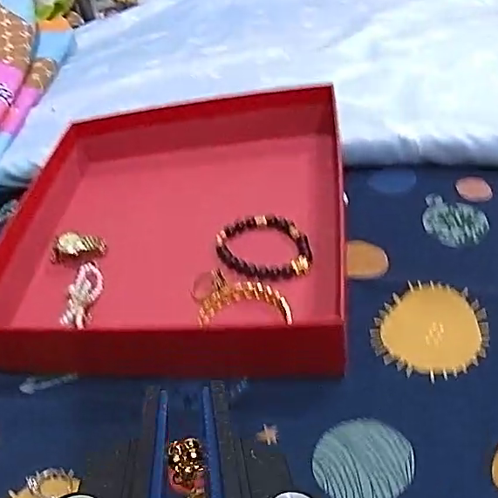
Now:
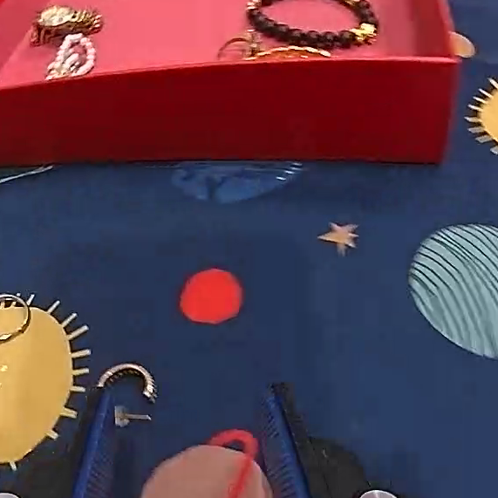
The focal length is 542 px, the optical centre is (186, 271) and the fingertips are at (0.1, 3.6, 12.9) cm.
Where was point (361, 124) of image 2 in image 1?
[283, 358]
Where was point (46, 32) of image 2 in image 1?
[63, 255]
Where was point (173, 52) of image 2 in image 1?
[159, 286]
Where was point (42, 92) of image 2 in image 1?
[69, 335]
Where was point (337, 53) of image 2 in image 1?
[278, 291]
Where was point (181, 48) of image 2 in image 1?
[166, 278]
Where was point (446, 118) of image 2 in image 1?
[340, 352]
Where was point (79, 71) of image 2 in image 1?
[92, 298]
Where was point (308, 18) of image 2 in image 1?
[260, 252]
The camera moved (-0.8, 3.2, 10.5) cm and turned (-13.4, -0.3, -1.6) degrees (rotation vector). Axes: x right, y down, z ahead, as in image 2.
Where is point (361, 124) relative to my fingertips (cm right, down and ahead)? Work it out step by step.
Same point in image 1: (283, 358)
Lens distortion: too large to triangulate
Estimated depth ≈ 17.3 cm
Right of the camera ≈ 6.0 cm
Down from the camera ≈ -5.0 cm
From the fingertips = (right, down, depth) − fingertips = (6.0, -5.0, 17.3) − (0.1, 3.6, 12.9) = (5.9, -8.6, 4.4) cm
Between the fingers? no
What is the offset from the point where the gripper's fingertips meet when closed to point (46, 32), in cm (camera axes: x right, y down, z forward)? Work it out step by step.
Same point in image 1: (63, 255)
Lens distortion: too large to triangulate
Estimated depth ≈ 29.2 cm
Right of the camera ≈ -8.3 cm
Down from the camera ≈ -14.2 cm
From the fingertips = (right, down, depth) − fingertips = (-8.3, -14.2, 29.2) − (0.1, 3.6, 12.9) = (-8.4, -17.8, 16.3) cm
Between the fingers? no
